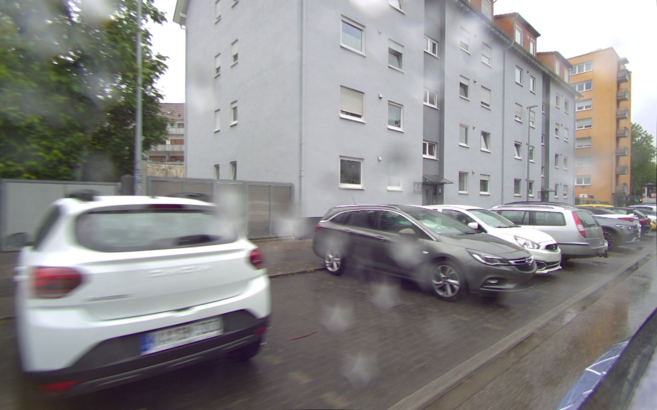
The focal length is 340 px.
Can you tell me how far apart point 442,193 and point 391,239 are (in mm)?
13763

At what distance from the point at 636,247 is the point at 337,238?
11678mm

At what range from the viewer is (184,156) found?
68.5ft

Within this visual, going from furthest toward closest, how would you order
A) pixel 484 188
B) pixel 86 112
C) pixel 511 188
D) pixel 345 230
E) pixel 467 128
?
pixel 511 188 → pixel 484 188 → pixel 467 128 → pixel 86 112 → pixel 345 230

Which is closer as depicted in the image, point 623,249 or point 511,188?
point 623,249

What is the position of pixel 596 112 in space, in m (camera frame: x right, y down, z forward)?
(40.22, -12.59, 50.12)

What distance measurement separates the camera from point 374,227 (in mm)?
6548

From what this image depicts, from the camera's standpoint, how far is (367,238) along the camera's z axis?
261 inches

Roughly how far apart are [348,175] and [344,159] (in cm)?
68

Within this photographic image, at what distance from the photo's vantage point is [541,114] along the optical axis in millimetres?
28592

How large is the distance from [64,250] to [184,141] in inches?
799

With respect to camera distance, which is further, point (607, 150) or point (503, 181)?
point (607, 150)

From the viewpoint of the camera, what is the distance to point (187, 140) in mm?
20914

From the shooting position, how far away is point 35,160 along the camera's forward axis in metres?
7.91

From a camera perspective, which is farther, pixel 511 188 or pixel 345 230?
pixel 511 188

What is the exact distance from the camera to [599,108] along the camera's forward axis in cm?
4982

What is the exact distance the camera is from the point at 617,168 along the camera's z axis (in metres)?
49.8

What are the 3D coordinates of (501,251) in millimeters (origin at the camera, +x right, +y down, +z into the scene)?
(2630, 728, 5031)

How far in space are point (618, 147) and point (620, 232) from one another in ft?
172

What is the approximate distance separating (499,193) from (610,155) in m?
39.5

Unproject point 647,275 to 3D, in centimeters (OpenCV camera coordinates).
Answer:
(680, 151, 714)

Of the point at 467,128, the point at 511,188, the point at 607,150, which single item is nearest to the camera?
the point at 467,128

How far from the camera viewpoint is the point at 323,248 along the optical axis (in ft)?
25.0
